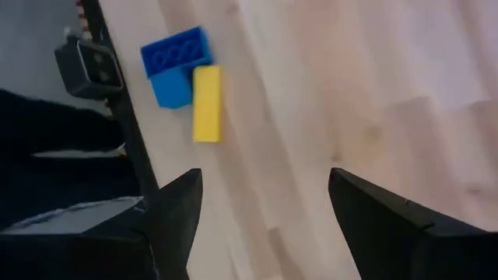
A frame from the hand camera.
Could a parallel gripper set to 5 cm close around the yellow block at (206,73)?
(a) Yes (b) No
a

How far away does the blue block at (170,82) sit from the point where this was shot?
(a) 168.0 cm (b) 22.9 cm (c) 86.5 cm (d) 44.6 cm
b

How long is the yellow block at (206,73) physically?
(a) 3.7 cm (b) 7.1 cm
b

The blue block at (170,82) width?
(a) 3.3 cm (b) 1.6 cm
a

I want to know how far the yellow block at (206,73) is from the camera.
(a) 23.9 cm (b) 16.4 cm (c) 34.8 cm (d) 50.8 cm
a

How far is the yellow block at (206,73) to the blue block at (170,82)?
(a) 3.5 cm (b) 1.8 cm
a

